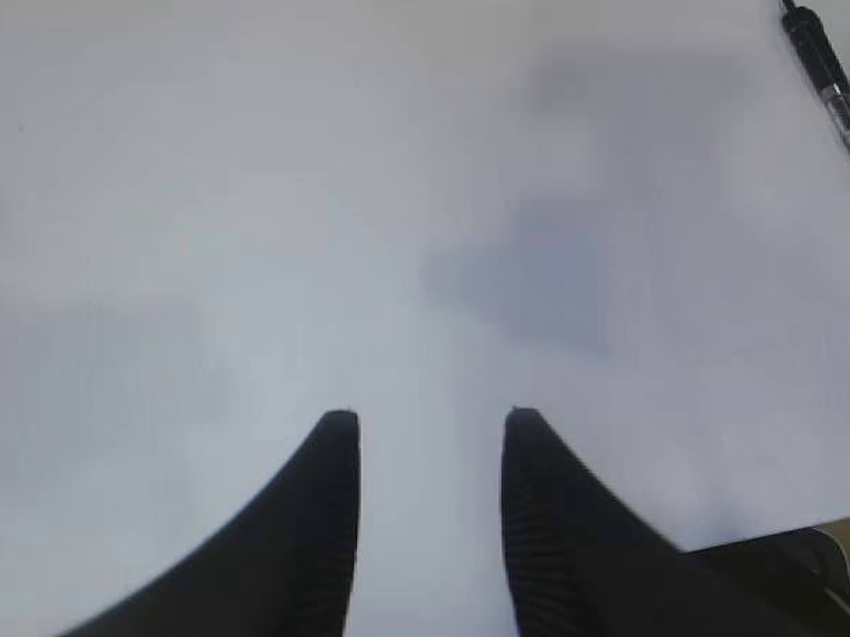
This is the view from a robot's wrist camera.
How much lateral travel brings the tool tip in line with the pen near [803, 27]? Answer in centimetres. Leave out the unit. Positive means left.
-18.4

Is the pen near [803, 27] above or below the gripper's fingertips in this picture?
above

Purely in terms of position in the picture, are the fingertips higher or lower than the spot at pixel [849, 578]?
higher

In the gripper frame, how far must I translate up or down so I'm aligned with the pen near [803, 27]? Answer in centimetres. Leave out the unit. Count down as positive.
-6.5

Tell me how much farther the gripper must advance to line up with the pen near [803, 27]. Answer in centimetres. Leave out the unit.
26.3

